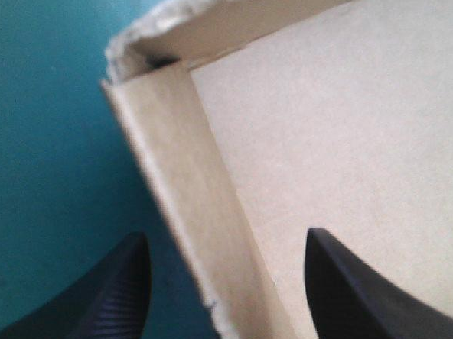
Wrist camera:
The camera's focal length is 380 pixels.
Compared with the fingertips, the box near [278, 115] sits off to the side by 23 mm to the right.
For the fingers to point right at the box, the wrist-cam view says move up.
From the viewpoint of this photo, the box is 170 mm away.
